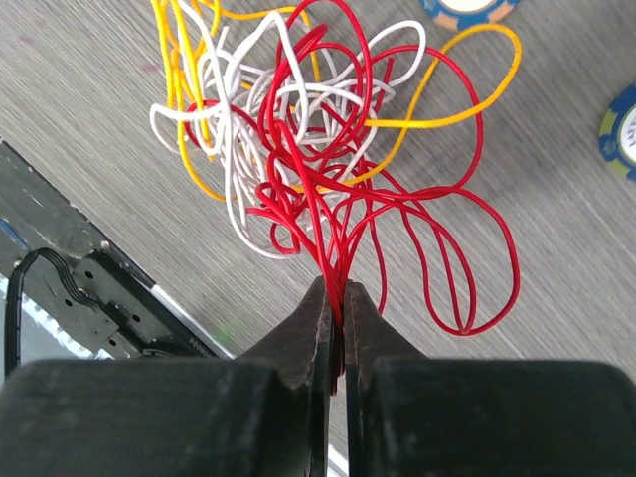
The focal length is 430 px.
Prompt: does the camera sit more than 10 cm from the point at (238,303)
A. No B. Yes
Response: B.

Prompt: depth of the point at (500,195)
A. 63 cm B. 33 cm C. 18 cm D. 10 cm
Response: C.

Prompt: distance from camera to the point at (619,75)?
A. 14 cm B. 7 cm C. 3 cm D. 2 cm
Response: A.

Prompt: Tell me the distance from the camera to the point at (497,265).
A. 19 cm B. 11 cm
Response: A.

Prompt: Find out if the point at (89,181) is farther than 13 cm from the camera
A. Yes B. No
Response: A.

